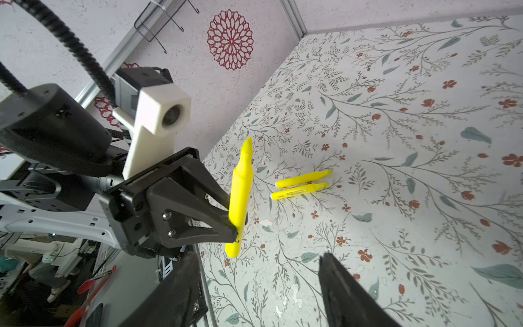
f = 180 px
**Question:** Quick one: depth of the yellow pen near (307,188)?
**Answer:** 35.2 cm.

**Question:** How far apart sideways are the gripper tips and the yellow pen near (307,188), and in what direction?
**Answer:** 9.1 cm right.

